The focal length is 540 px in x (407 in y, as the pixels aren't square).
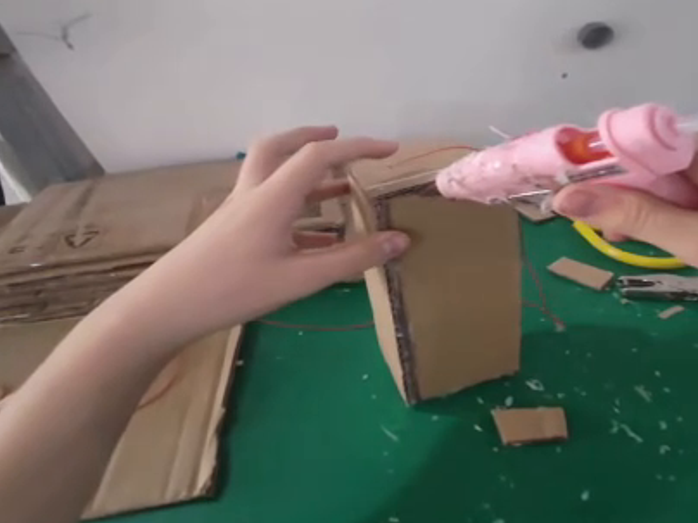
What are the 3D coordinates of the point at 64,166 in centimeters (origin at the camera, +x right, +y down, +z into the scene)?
(-31.2, -14.5, 63.6)

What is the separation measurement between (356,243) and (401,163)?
0.224 feet

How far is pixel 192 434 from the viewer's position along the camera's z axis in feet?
1.250

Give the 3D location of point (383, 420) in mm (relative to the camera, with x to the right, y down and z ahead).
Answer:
(25, 124, 369)

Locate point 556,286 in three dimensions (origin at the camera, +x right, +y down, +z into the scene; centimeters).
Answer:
(17.0, 2.6, 44.0)

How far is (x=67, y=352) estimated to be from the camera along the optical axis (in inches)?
9.63

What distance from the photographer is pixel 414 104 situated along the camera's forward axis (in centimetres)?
51.1

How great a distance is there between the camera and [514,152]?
185 mm

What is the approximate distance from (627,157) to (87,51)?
536 mm

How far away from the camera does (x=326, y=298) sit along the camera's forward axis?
18.72 inches

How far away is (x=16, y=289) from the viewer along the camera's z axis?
512mm

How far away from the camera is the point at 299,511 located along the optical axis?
1.096ft

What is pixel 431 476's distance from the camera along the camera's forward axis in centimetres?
33.5

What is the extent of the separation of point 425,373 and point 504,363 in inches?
2.17

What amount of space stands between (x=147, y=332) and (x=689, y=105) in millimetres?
622

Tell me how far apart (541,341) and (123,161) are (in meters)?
0.495

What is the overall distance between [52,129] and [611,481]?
63.6 cm

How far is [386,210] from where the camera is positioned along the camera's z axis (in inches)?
10.41
